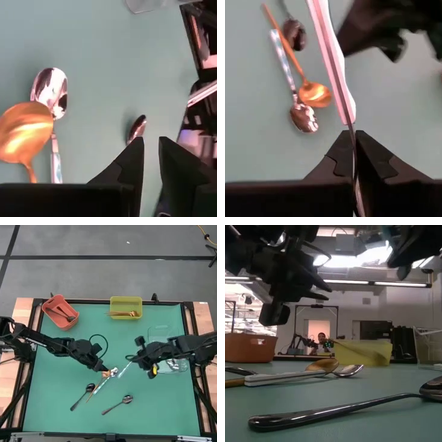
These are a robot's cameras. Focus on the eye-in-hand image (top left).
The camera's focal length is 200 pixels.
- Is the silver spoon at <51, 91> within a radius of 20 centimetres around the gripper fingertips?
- Yes
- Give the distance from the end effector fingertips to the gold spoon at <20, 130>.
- 3.7 inches
